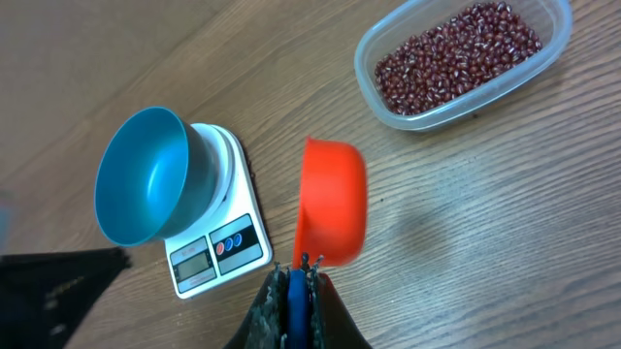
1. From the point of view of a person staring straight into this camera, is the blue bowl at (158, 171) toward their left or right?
Right
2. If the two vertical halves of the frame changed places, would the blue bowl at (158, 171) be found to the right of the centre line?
Yes
